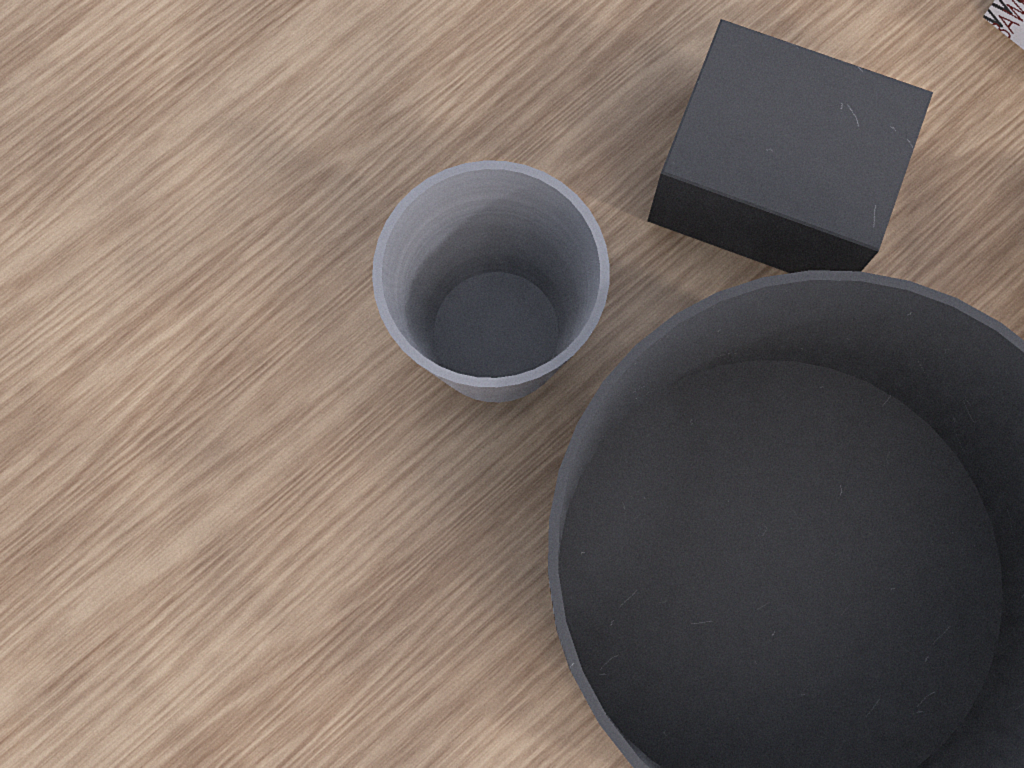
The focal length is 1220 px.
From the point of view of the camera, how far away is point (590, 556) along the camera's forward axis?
0.439m

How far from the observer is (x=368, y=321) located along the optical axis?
0.463 metres

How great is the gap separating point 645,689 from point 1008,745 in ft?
0.389

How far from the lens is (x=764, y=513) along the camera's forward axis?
0.441 meters

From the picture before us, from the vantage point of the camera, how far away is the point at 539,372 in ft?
1.243

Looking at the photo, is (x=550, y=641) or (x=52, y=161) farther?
(x=52, y=161)

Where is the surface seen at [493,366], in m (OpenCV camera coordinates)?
(-0.007, -0.007, 0.454)

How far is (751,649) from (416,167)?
22.1 cm

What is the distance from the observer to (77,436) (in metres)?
0.454

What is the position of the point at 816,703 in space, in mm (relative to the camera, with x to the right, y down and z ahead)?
(107, 112, 427)

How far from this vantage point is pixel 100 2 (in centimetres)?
49.4

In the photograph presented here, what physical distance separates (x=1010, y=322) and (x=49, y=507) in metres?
0.366

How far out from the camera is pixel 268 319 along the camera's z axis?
0.464 m

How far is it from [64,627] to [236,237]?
0.158 m

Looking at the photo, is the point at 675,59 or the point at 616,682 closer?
the point at 616,682

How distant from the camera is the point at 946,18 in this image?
488mm

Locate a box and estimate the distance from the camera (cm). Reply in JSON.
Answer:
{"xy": [788, 154], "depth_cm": 42.3}
